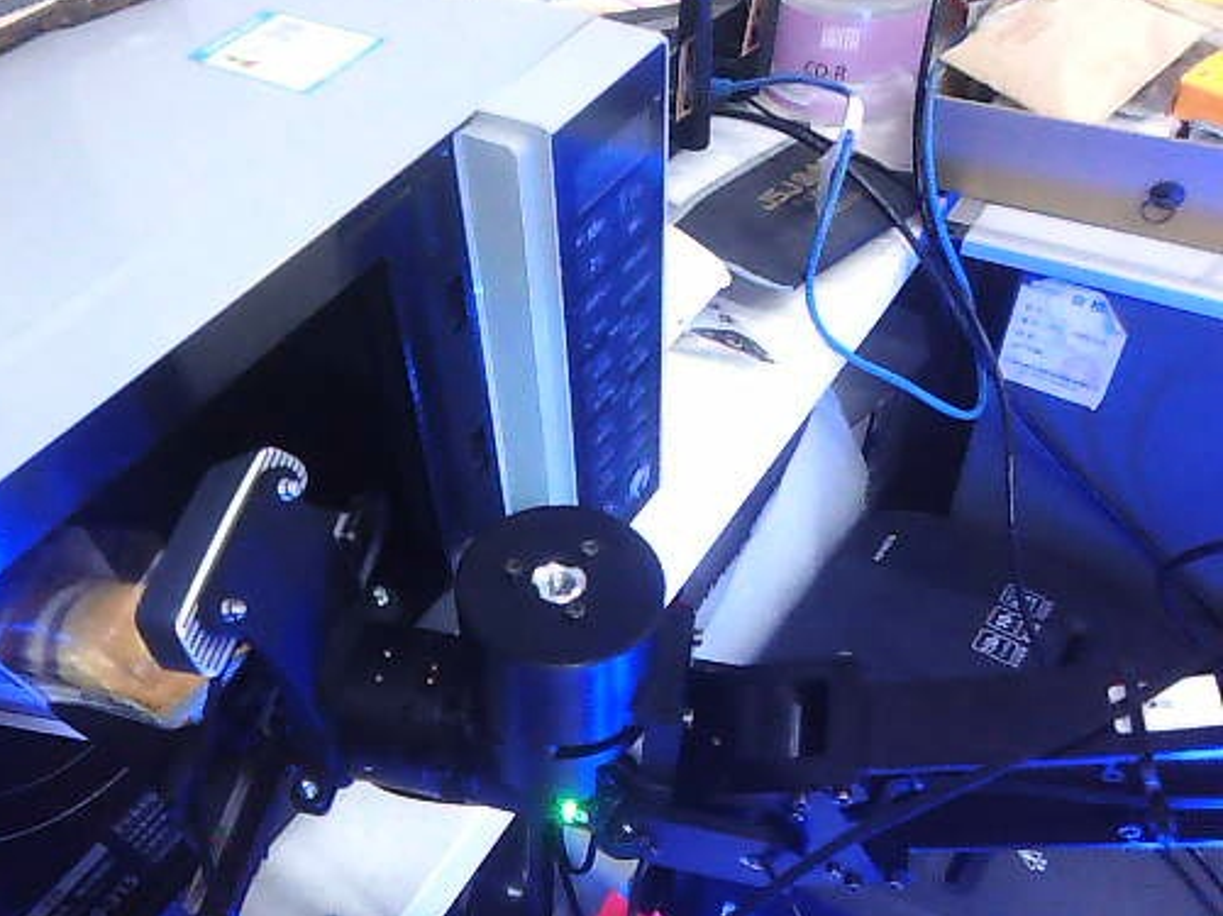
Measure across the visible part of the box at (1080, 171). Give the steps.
True size ≈ 5.7 cm
Opposite edges: (1069, 216), (1093, 126)
Size in the image = √((1093 − 1069)² + (216 − 126)²) = 93 px
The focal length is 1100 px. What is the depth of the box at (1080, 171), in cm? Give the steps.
Distance from the camera = focal length × true size / size in the image = 1100 × 5.7 / 93 = 67.4 cm
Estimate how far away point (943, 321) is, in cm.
77.0
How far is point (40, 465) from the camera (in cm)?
29.0
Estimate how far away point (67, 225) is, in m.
0.353
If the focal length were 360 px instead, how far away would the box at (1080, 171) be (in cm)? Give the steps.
Distance from the camera = focal length × true size / size in the image = 360 × 5.7 / 93 = 22.1 cm
